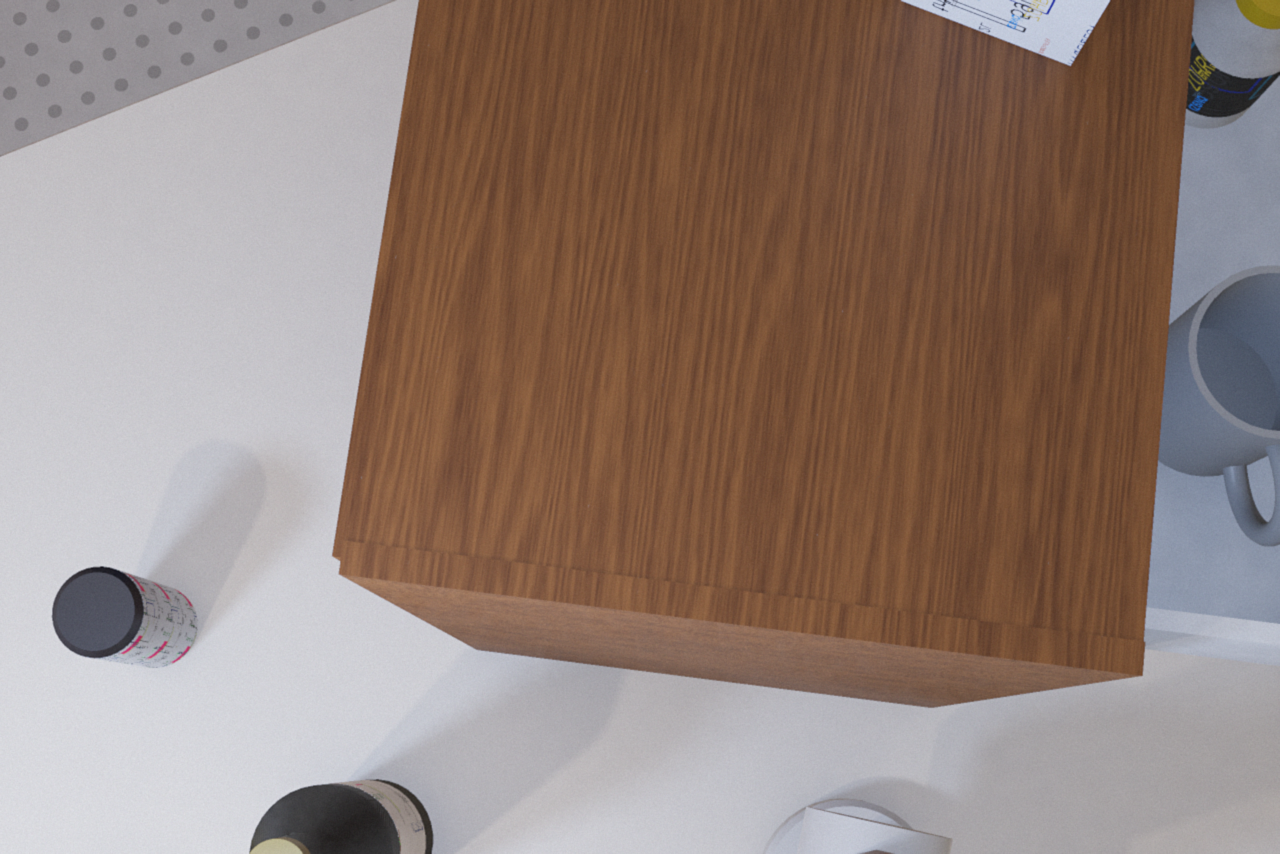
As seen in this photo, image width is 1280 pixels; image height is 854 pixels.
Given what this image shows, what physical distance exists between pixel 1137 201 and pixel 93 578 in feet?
2.110

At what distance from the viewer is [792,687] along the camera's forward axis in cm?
112.9

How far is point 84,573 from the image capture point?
1.056m

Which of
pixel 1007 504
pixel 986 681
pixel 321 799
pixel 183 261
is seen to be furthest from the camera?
pixel 183 261

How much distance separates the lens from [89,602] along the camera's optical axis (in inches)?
41.44

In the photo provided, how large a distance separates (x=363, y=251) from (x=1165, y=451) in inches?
24.30

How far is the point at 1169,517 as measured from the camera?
31.25 inches

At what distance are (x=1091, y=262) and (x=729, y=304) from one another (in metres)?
0.137

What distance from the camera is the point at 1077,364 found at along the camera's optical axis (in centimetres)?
68.0

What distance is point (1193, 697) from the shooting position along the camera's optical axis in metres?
1.169

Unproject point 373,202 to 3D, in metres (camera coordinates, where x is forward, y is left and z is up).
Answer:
(1.232, 0.179, 0.151)

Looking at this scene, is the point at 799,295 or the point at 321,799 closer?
the point at 799,295

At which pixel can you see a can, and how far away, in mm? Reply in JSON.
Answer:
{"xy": [123, 618], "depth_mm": 1051}

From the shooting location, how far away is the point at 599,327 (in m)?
0.685

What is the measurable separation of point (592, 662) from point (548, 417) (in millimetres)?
485

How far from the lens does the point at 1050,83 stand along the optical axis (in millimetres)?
699

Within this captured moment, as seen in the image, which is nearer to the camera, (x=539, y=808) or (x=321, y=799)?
(x=321, y=799)

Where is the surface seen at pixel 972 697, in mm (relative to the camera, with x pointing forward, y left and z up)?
(969, -175, -143)
